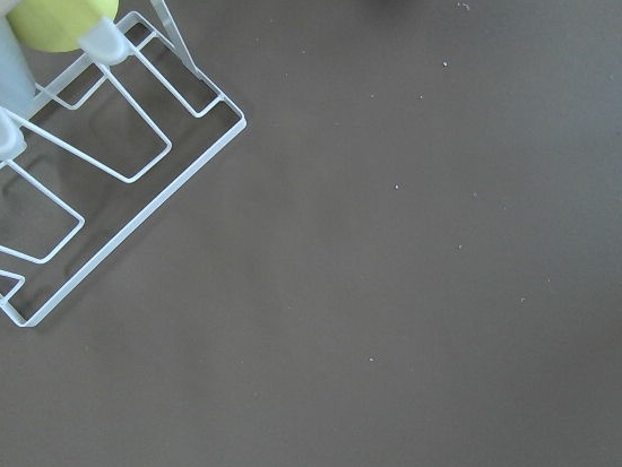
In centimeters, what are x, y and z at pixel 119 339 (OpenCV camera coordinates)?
(-14.2, 7.9, 39.2)

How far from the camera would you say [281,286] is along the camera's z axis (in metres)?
0.397

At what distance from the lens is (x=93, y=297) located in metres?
0.398

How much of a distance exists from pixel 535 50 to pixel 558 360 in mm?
248

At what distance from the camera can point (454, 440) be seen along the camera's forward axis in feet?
1.231

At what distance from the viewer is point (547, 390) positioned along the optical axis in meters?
0.381

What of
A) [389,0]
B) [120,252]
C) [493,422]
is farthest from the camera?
[389,0]

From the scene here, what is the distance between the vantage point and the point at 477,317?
0.391 metres

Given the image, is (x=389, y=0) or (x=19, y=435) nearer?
(x=19, y=435)

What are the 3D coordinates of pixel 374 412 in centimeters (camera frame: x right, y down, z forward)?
(4.6, 13.0, 37.9)

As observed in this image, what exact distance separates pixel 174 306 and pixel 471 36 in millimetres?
321

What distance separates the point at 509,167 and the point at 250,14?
9.65 inches

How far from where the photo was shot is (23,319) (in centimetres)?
39.4

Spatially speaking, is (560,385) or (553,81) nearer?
(560,385)

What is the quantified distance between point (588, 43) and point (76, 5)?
0.386 m

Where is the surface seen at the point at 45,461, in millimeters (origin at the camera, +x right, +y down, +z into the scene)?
(-190, 164, 376)

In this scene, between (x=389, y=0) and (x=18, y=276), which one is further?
(x=389, y=0)

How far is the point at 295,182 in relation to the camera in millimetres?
412

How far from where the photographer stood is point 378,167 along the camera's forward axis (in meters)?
0.413

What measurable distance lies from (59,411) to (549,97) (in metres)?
0.446

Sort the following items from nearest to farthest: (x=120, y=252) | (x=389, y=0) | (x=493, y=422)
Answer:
(x=493, y=422), (x=120, y=252), (x=389, y=0)

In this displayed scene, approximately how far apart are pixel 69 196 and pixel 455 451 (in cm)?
34.7

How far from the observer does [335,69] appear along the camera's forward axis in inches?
16.88
